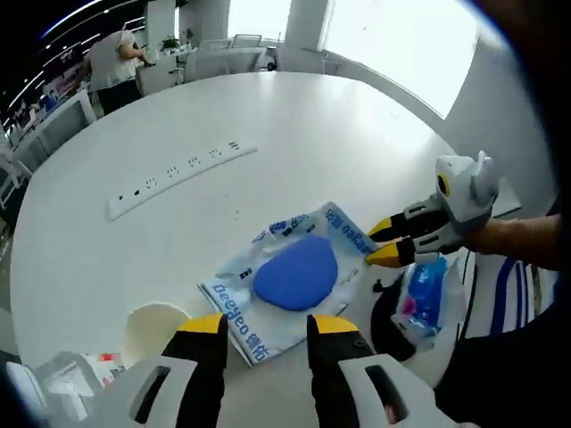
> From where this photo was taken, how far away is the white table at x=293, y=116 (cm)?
45.0
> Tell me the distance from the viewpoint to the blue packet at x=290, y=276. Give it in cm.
21.1
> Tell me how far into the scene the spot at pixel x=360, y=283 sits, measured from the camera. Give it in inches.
9.1
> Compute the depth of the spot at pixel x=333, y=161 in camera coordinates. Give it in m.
0.358
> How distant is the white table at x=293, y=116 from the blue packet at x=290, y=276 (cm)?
43.0
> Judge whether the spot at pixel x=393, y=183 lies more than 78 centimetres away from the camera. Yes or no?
No
